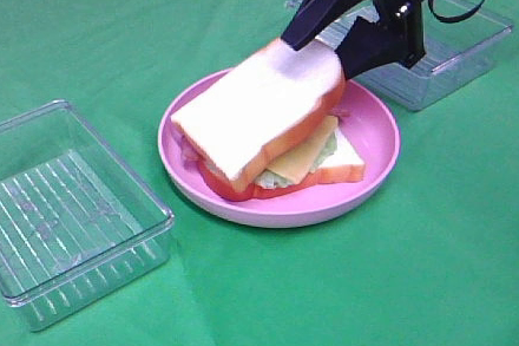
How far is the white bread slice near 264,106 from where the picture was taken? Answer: Maybe 0.488 m.
